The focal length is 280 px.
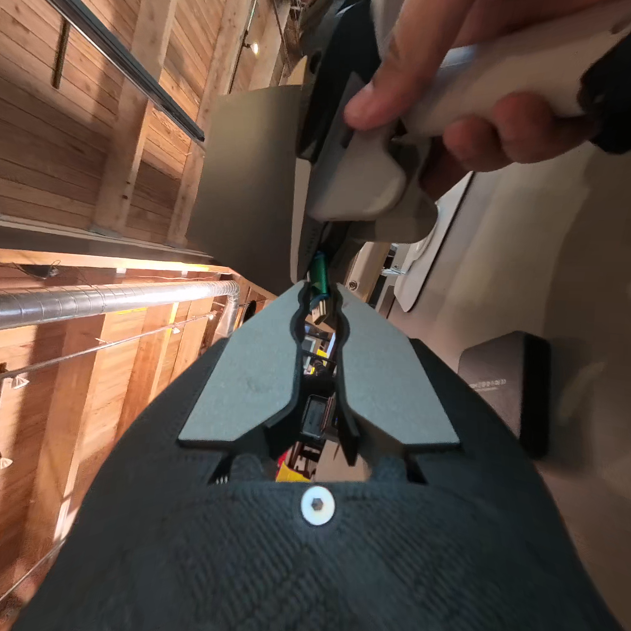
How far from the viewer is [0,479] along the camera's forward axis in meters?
2.945

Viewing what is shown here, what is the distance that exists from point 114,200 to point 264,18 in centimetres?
434.6

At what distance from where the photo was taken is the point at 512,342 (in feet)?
0.484

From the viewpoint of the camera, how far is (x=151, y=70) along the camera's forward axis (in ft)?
8.811

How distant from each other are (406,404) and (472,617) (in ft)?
0.127

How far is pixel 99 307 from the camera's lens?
2352mm

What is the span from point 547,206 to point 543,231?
0.060 ft

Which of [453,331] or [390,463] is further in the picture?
[453,331]

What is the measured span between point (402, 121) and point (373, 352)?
0.111m

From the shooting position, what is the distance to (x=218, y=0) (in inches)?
139.03

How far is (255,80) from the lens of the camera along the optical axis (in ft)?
15.967

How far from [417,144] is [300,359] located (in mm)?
128

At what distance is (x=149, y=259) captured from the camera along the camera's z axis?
7.972 ft

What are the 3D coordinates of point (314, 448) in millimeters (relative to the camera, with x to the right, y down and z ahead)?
(-7, 1323, 2795)

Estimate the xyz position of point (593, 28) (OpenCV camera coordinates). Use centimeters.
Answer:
(8.0, -8.2, 7.7)

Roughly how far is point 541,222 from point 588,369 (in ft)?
0.350

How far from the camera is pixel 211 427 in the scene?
0.068 metres

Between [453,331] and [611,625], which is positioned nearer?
[611,625]

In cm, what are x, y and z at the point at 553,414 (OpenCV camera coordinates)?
(10.8, 4.5, 12.5)

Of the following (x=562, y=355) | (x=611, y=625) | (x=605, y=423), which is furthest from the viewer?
(x=562, y=355)

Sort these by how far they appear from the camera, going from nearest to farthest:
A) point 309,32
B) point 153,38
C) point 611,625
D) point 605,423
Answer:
point 611,625, point 605,423, point 309,32, point 153,38

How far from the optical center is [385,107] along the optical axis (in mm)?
112

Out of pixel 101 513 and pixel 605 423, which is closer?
pixel 101 513
